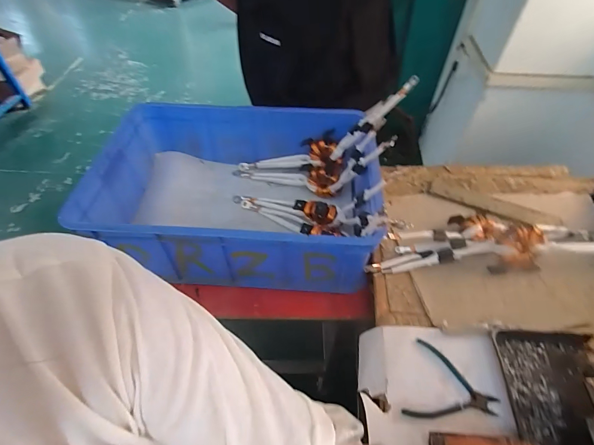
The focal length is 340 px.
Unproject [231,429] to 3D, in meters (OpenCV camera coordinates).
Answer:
(-0.040, 0.126, 0.206)

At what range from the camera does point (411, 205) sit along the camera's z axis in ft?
2.853

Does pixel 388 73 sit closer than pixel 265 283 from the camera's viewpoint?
No

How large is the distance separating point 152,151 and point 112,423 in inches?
36.69

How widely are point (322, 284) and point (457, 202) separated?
16.44 inches

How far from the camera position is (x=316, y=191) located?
928 mm

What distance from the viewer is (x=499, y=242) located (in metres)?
0.706

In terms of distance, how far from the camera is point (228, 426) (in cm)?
20.6

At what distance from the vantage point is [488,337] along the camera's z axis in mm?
605

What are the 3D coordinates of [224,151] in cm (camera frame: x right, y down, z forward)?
(-21.4, -20.9, 99.3)

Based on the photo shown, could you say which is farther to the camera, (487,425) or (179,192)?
(179,192)

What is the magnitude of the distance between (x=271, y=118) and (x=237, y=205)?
9.81 inches

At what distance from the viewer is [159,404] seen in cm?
19.2

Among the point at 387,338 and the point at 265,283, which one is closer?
the point at 387,338

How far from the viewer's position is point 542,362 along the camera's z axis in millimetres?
585

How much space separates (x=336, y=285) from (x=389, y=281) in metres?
0.114

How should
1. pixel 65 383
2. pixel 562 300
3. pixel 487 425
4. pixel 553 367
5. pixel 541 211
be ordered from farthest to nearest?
1. pixel 541 211
2. pixel 562 300
3. pixel 553 367
4. pixel 487 425
5. pixel 65 383

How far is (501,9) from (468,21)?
0.431ft

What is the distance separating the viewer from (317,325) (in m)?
0.887

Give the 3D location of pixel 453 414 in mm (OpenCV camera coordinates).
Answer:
(247, 303, 530)

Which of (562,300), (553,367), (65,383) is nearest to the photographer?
(65,383)

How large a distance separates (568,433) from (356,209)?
19.64 inches

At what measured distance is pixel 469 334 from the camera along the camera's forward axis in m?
0.613
